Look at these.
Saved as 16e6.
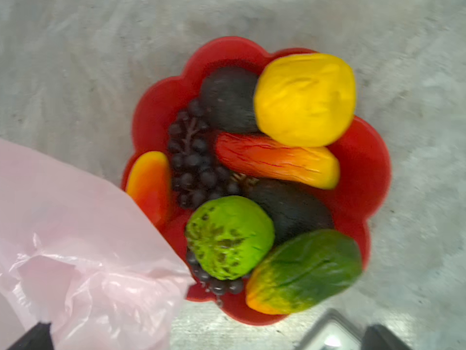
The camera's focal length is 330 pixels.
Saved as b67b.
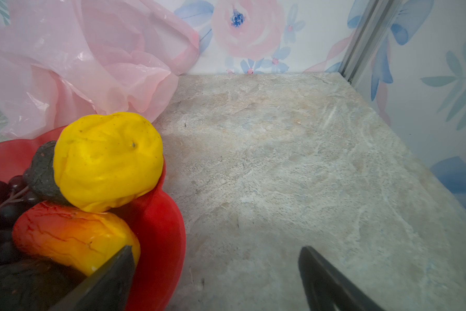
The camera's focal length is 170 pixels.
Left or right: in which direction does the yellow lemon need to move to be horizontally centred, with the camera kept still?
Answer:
Right
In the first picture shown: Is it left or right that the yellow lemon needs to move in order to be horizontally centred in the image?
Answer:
Left
